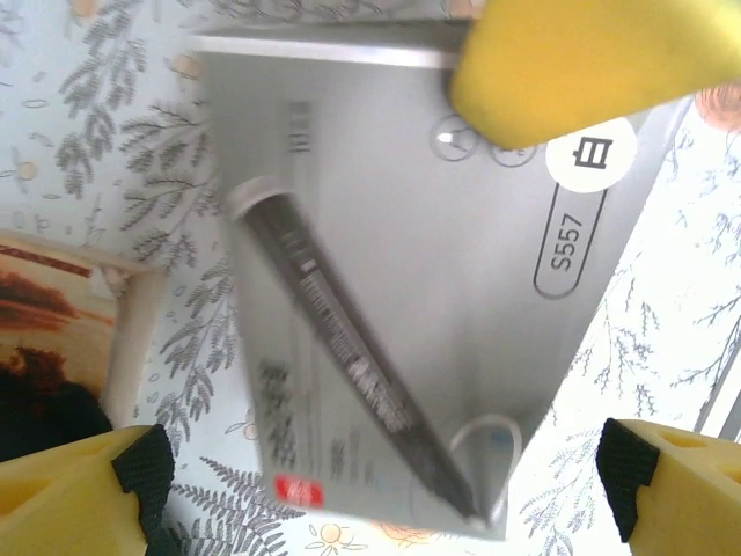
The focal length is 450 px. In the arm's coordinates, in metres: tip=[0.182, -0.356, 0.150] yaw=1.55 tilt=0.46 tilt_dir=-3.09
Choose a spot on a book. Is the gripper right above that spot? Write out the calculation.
Book: pixel (45, 302)
Spot straight below the gripper: (385, 415)
Gap right in the picture: about -0.162 m
Gap up in the picture: about 0.027 m
Picture right, in the arm's axes = (cos(yaw), sin(yaw)) = (cos(1.55), sin(1.55)) = (0.021, 1.000)
Picture up, in the arm's axes = (-sin(yaw), cos(yaw)) = (-1.000, 0.021)
Move = gap right * picture right + gap up * picture up = -0.162 * (0.021, 1.000) + 0.027 * (-1.000, 0.021) = (-0.030, -0.161) m
New position = tip + move = (0.182, -0.356) + (-0.030, -0.161) = (0.152, -0.517) m
Length of the move = sqrt((-0.030)^2 + (-0.161)^2) = 0.164 m
Lined up (within 0.02 m)? 0.164 >= 0.02, so no
